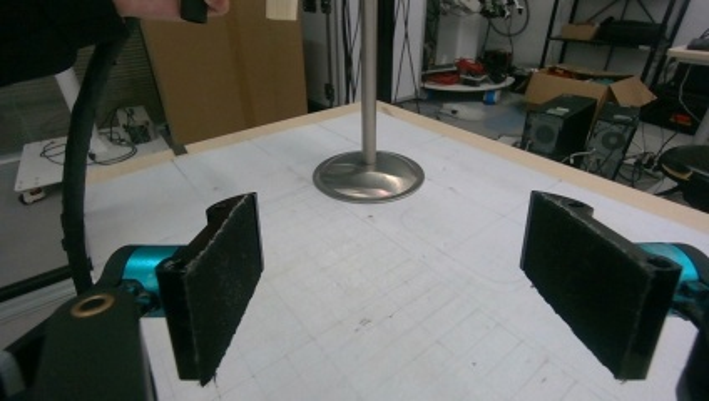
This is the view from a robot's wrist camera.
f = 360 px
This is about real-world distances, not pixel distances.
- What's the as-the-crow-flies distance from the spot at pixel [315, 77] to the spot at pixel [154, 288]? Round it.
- 97 inches
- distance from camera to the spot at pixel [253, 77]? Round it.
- 72 inches
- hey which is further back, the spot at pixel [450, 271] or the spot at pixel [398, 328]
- the spot at pixel [450, 271]
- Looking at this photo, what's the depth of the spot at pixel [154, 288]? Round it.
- 3 inches
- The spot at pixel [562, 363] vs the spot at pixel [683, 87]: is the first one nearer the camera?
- yes
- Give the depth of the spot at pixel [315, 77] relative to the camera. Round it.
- 94 inches
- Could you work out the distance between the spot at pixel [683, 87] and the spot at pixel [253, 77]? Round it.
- 98 inches
